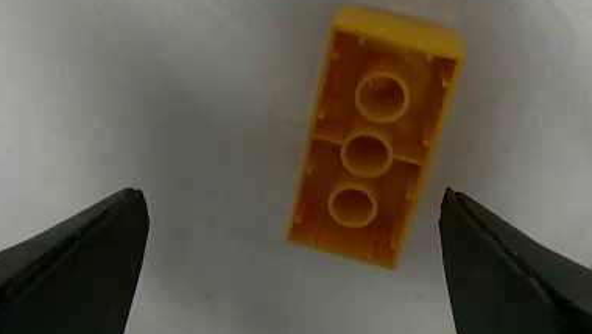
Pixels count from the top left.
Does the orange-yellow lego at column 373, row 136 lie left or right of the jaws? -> Hmm, right.
